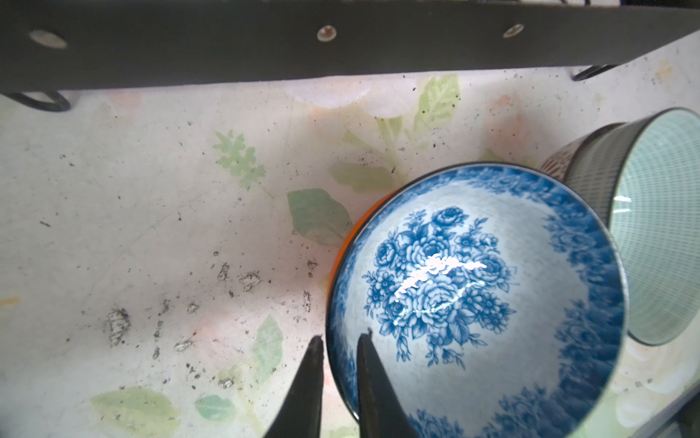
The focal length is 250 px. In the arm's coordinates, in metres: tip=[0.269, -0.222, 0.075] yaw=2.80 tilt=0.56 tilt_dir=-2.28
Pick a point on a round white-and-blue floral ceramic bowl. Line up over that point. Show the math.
Round white-and-blue floral ceramic bowl: at (479, 276)
Spot straight below the gripper: (335, 344)
Gap right in the image ≈ 0.084 m
Gap up in the image ≈ 0.019 m
Image right, in the arm's axes = (cos(yaw), sin(yaw)) = (cos(2.80), sin(2.80)) = (-0.942, 0.335)
Image up, in the arm's axes = (-sin(yaw), cos(yaw)) = (-0.335, -0.942)
Move = gap right × image right + gap up × image up = 0.084 × (-0.942, 0.335) + 0.019 × (-0.335, -0.942) = (-0.085, 0.010) m
New position = tip + move = (0.269, -0.222) + (-0.085, 0.010) = (0.184, -0.212) m
Distance to move = √((-0.085)² + 0.010²) = 0.086 m
Lined up before moving (within 0.02 m)? 0.086 ≥ 0.02, so no
